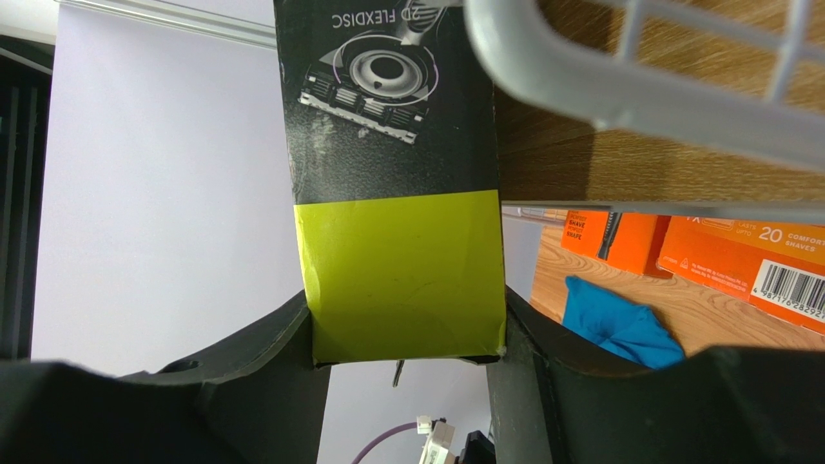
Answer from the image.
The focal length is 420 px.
Prompt: Give the 3D coordinates of the white label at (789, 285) relative to the camera origin, in millimetres, with the axis convention x right, y down, z forward.
Response: 171, 25, 184

